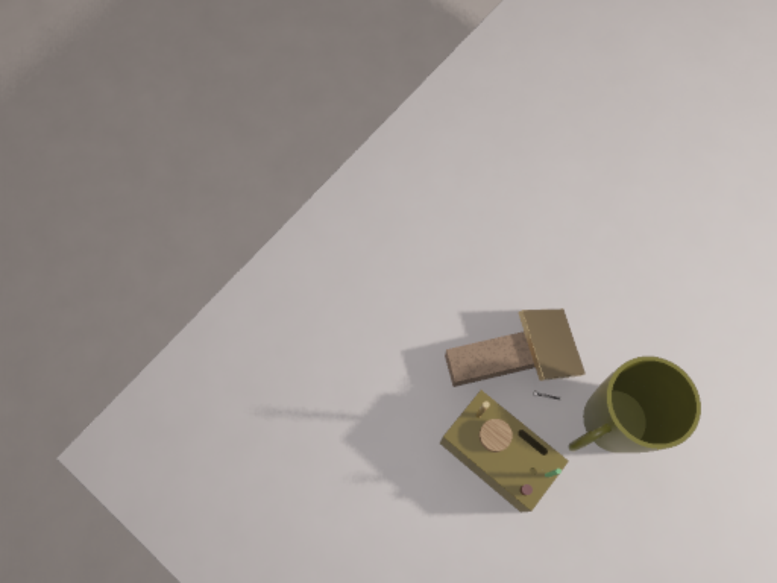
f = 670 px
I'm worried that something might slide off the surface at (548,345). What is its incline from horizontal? about 32°
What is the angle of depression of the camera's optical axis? about 71°
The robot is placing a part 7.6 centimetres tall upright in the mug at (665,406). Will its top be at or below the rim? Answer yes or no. yes
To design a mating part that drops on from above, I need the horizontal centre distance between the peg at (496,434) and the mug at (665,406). about 15.8 centimetres
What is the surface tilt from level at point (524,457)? about 0°
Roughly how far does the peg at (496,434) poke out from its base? about 1.3 centimetres
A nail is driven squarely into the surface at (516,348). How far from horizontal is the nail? about 90°
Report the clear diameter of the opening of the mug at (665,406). about 8.6 centimetres
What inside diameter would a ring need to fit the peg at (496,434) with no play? about 3.4 centimetres
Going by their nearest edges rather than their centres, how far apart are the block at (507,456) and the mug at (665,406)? about 1.1 centimetres
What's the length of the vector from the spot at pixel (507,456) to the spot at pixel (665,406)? about 19.0 centimetres
